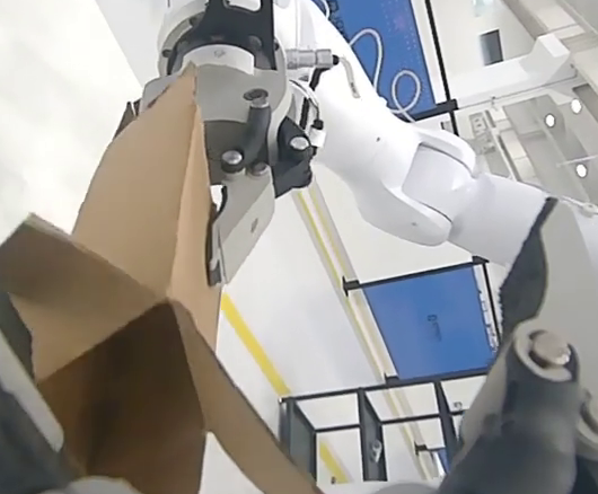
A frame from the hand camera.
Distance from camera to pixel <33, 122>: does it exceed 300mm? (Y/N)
Y
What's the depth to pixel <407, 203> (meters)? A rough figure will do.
Depth: 0.51m.
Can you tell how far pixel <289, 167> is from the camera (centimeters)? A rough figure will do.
23cm or so.
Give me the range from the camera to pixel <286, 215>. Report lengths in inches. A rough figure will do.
Around 133in.
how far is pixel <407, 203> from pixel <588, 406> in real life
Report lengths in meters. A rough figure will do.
Roughly 0.44m in a straight line.
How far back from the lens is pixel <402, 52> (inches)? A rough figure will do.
That's 123in.
